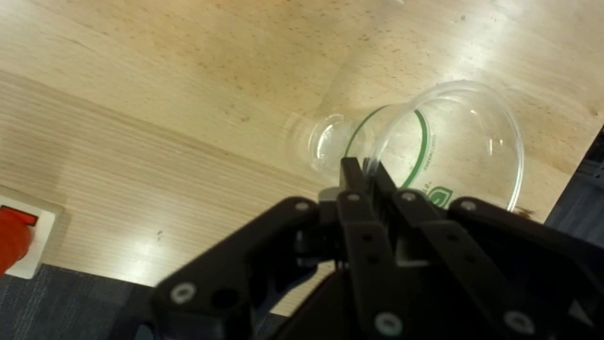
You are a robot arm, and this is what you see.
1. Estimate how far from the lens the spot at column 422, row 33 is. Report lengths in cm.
25.3 cm
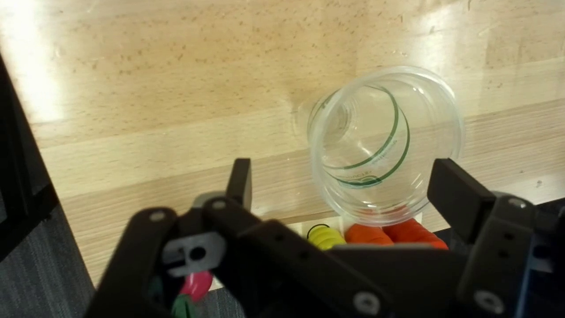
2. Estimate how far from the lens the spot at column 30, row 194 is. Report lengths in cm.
67.9 cm
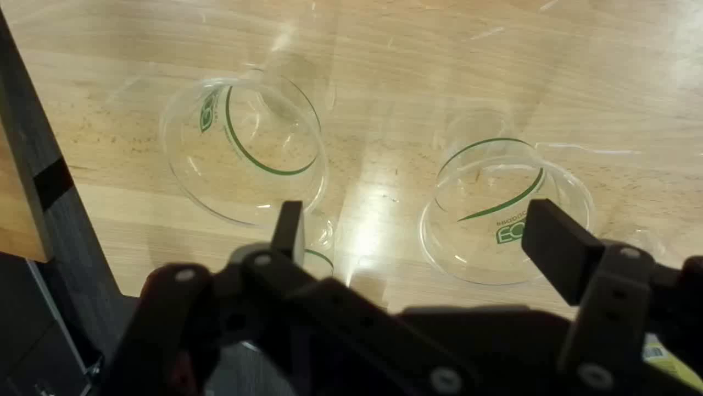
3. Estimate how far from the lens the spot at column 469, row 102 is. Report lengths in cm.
29.3 cm
